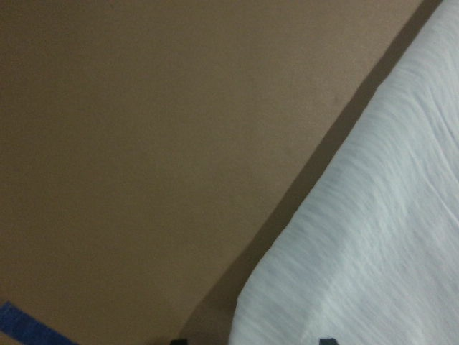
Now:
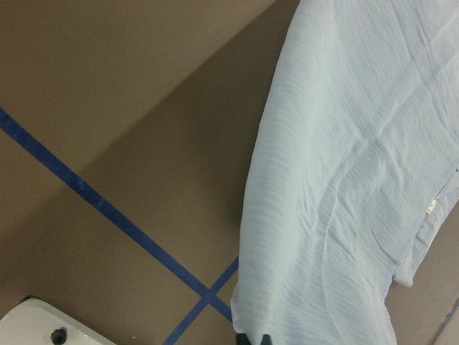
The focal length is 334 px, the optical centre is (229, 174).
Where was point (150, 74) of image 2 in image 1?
[248, 186]
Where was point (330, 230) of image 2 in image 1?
out of view
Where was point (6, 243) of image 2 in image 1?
out of view
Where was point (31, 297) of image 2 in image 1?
out of view
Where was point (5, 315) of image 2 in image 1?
out of view
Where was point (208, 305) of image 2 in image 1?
out of view
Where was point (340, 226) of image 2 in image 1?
out of view
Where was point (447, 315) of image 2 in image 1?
out of view
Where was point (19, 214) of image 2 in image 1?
out of view
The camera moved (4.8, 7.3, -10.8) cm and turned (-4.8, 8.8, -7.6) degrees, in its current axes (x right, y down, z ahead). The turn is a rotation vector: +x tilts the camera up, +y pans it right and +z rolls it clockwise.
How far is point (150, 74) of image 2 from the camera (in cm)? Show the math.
In image 1: (248, 186)
Lens distortion: small
With the camera's turn undone = (248, 186) rotated by (4.8, -8.8, 7.6) degrees = (197, 157)
Disparity in y = 157 - 74 = 83 px
Pixels from centre = 157 - 174 = -17 px
Depth = (focal length * move down - pixels from centre * move ahead) / disparity = (334 * 7.3 - (-17) * (-10.8)) / 83 = (2438.2 - 183.6) / 83 = 2254.6 / 83 = 27.2 cm
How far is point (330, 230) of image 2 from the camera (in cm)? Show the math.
In image 1: out of view, so can't triangulate
Depth by eye: about 33.7 cm
